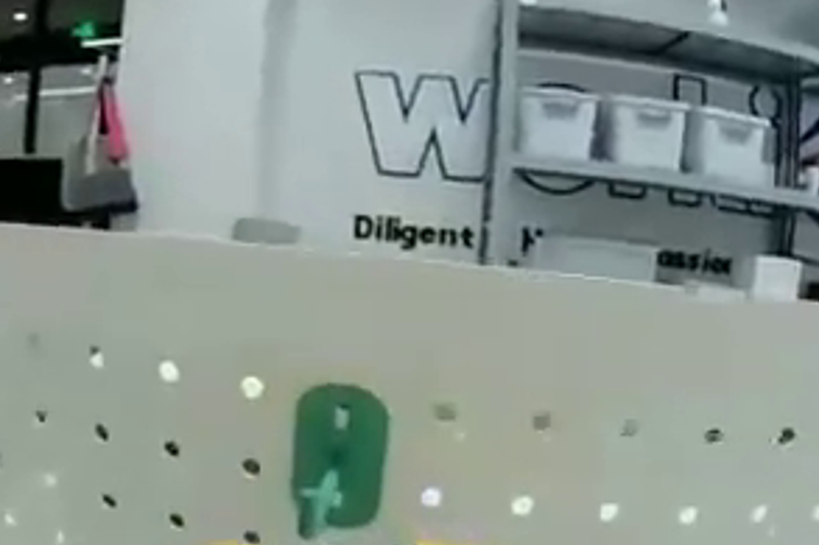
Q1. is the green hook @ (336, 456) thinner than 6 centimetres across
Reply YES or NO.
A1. YES.

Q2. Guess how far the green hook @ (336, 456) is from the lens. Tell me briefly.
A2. Relative to the camera, the green hook @ (336, 456) sits at a depth of 15.7 centimetres.

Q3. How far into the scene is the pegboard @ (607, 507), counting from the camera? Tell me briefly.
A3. From where the picture was taken, the pegboard @ (607, 507) is about 14.3 centimetres away.

